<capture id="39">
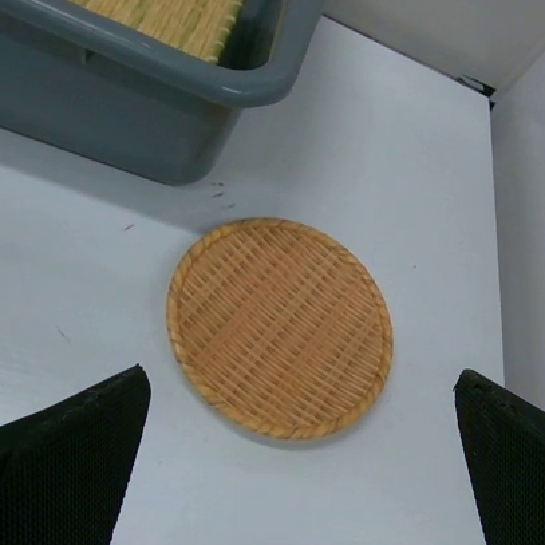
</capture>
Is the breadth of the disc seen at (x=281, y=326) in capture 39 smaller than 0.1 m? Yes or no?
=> no
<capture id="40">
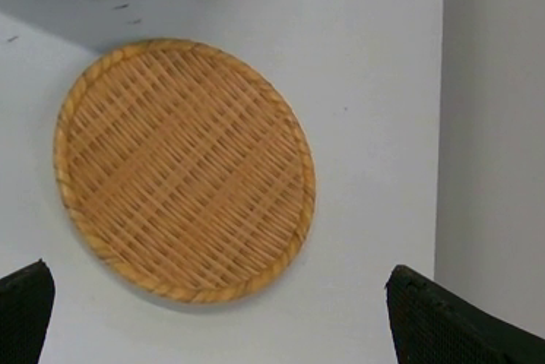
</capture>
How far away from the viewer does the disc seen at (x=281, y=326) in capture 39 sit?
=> The z-distance from the camera to the disc seen at (x=281, y=326) in capture 39 is 0.396 m.
